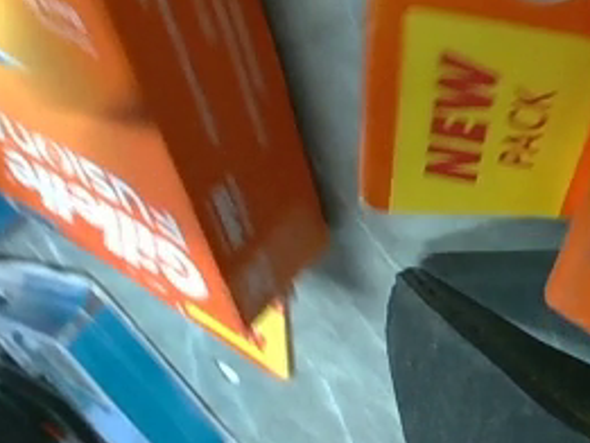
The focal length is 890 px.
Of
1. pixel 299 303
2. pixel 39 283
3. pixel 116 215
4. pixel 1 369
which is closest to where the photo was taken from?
pixel 116 215

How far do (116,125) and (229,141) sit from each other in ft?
0.054

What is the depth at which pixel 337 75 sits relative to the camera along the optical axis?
0.128 metres

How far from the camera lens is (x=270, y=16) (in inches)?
5.02

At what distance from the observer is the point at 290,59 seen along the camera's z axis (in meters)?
0.132

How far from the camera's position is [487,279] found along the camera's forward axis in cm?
14.3

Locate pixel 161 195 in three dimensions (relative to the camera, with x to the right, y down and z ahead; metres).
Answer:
(-0.020, -0.004, 0.134)

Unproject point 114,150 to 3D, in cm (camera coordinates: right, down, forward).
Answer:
(-2.8, -1.1, 13.3)

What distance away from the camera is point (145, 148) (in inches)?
4.89

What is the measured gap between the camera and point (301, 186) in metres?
0.148

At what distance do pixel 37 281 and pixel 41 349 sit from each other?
0.028 metres

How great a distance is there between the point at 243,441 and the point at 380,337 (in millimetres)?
158

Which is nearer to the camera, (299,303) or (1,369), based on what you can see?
(299,303)

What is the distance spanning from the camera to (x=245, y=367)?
25.9cm

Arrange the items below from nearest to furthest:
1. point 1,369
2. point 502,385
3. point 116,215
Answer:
point 502,385, point 116,215, point 1,369

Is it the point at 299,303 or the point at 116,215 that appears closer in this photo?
the point at 116,215

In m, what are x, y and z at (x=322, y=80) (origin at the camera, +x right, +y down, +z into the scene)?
(0.004, -0.021, 0.132)

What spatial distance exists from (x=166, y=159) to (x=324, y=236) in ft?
0.152

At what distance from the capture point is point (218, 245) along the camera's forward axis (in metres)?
0.138

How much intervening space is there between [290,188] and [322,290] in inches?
1.75

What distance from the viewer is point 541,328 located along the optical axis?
0.141m

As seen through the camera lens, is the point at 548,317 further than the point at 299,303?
No
